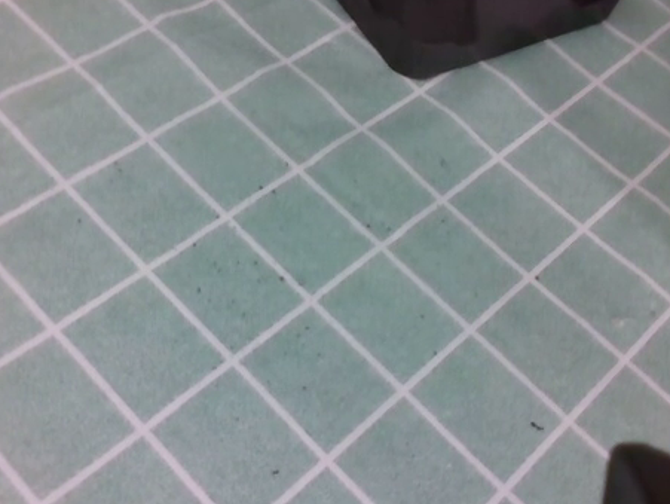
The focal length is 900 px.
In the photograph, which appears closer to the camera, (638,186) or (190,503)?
(190,503)

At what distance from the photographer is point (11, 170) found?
0.33 meters

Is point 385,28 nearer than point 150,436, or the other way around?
point 150,436

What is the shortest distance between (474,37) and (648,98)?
8.6 cm

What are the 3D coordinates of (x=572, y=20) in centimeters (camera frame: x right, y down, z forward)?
(11.1, -10.8, 42.7)

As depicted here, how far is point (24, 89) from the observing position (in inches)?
13.72

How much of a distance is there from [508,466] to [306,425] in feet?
0.23

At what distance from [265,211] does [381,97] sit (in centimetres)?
8.2

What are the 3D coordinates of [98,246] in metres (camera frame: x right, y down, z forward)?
(-0.084, -0.002, 0.318)

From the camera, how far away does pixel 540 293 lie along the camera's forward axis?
0.35 metres

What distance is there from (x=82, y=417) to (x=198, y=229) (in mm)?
82

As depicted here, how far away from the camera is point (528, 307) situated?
342mm

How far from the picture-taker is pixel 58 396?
0.936 ft

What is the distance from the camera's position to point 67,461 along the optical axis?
0.28 m

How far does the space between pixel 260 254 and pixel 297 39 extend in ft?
0.37

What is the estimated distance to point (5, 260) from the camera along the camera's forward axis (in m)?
0.31

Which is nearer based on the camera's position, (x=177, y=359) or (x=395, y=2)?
(x=177, y=359)

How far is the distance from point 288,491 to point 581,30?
0.27m

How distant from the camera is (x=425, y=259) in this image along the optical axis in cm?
34.4

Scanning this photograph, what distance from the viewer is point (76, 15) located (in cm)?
37.5

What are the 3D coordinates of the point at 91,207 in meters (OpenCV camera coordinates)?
(-0.088, -0.016, 0.326)
